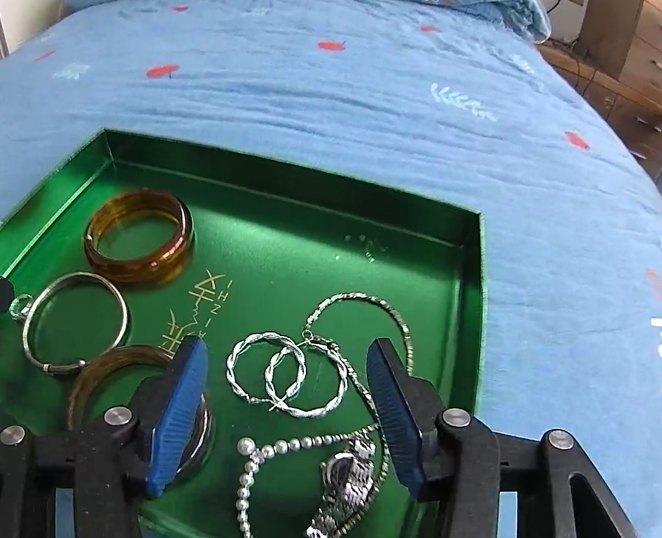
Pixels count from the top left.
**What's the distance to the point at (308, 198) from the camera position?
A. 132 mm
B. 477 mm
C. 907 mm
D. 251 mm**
D. 251 mm

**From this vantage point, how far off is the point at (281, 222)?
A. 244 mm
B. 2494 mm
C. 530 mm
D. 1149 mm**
A. 244 mm

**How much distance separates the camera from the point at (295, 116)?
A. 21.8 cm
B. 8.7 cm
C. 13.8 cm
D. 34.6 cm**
D. 34.6 cm

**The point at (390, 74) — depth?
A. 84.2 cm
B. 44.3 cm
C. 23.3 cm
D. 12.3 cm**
B. 44.3 cm

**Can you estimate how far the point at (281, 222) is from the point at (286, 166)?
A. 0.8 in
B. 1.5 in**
B. 1.5 in

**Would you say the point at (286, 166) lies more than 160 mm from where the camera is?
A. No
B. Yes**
B. Yes

